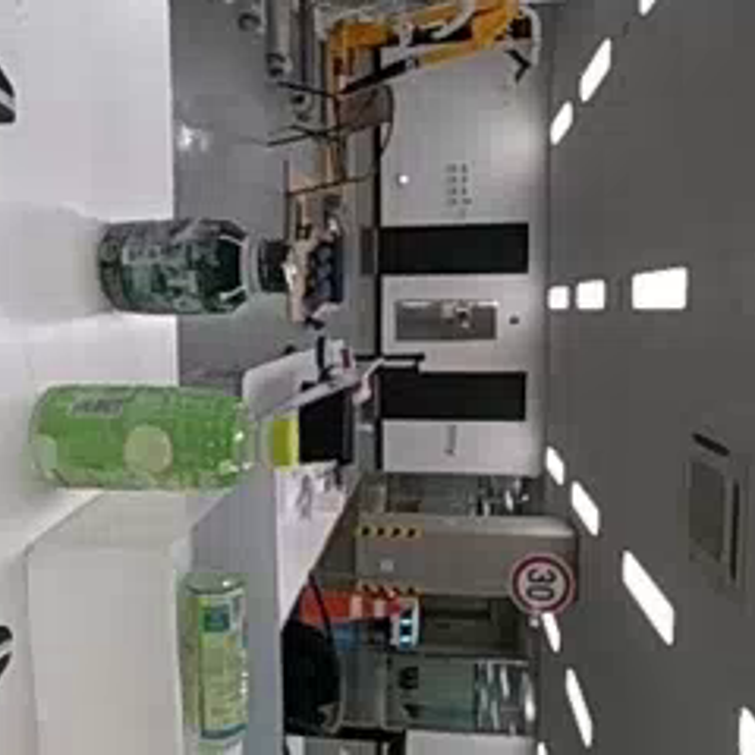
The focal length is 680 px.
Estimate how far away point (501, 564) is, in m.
8.48
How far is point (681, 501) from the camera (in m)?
4.73
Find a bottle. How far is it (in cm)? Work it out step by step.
Location: (184, 265)
Edge pixels: (99, 265), (281, 265)
Apparent size = 281 - 99 = 182 px
Actual size: about 12.4 cm
Distance from the camera = focal length * actual size / apparent size = 680 * 12.4 / 182 = 46.3 cm
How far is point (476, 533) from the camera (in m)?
8.50
